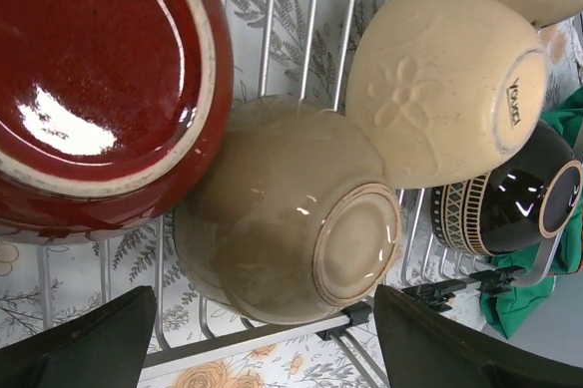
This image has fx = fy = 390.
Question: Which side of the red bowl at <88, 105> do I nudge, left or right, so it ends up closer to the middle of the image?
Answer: left

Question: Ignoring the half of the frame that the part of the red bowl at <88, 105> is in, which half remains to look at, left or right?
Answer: right

